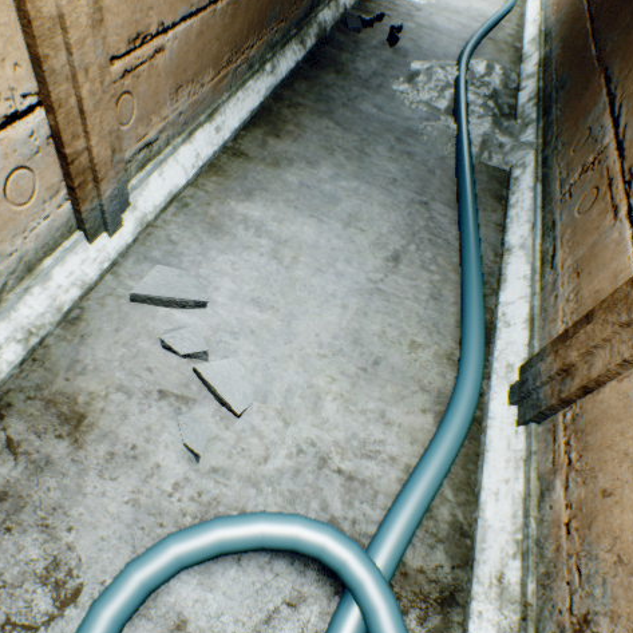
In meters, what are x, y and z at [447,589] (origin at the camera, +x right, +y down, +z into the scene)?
(0.37, 0.79, 1.24)

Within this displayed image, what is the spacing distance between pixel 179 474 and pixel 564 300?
146 cm

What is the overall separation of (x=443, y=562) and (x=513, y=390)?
0.64 metres

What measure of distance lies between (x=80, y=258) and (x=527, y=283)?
1815 millimetres

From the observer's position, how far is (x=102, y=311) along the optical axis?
4.92 ft

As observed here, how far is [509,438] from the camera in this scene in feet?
4.85

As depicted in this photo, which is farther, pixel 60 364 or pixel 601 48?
pixel 601 48

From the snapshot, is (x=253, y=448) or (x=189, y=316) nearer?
(x=253, y=448)

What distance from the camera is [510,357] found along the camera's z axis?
1.71 metres

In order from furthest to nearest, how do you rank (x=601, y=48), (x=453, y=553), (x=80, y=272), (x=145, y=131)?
(x=601, y=48) → (x=145, y=131) → (x=80, y=272) → (x=453, y=553)

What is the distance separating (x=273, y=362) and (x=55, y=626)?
95 cm

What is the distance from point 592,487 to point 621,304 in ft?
1.60

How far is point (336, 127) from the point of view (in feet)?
8.55

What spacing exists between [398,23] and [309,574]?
14.0ft

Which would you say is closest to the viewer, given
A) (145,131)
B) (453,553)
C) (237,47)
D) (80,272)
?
(453,553)

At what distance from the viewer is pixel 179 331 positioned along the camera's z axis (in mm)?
1446

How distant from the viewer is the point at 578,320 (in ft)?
4.64

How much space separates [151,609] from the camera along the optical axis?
3.39ft

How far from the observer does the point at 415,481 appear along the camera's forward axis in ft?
4.38

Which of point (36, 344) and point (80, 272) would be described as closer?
point (36, 344)

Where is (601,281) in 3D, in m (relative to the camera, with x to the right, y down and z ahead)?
(0.91, -0.11, 1.46)

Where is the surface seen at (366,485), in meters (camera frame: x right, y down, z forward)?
(0.15, 0.54, 1.36)

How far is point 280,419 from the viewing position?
142cm
